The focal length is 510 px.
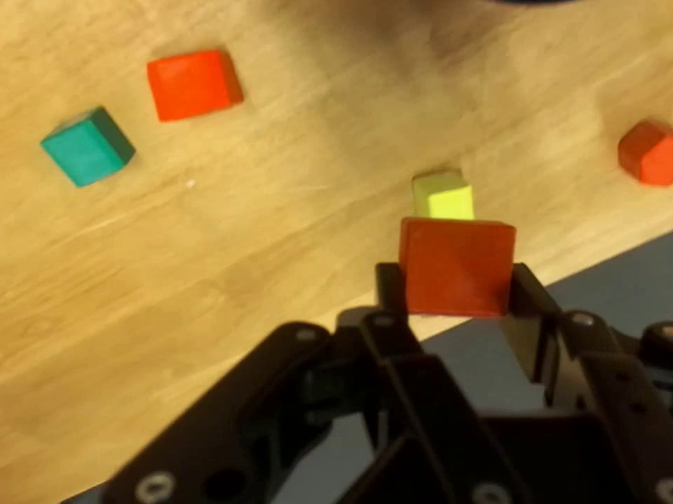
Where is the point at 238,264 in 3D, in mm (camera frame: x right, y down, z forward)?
(-72, 10, 382)

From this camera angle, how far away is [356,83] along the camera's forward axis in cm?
31.2

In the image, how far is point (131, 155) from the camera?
1.053ft

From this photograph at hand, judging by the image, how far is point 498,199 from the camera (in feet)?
1.18

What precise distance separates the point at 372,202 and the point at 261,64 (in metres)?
0.12

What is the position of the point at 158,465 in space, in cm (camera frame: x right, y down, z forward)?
(-2.8, 3.3, 8.2)

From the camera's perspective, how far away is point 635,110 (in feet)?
1.07

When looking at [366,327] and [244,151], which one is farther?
[244,151]

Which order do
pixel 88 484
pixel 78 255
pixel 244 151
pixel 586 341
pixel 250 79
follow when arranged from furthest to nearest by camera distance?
pixel 88 484, pixel 78 255, pixel 244 151, pixel 250 79, pixel 586 341

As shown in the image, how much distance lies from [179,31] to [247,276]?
17.2 cm

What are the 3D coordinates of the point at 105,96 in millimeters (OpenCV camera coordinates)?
(-135, -91, 311)

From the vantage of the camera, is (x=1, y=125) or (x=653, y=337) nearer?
(x=653, y=337)

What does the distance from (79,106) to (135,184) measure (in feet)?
0.18

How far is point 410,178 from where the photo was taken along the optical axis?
0.35 meters

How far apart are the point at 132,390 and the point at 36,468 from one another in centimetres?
14.7

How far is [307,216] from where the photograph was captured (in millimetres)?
362

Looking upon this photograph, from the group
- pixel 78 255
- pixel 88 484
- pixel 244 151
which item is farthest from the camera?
pixel 88 484

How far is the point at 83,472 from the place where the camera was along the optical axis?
1.667 ft

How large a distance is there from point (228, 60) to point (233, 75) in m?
0.01

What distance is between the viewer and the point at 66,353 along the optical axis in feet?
1.38

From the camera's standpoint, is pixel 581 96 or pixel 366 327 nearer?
pixel 366 327

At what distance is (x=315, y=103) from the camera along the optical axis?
12.49 inches

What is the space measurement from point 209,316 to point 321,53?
0.708 feet
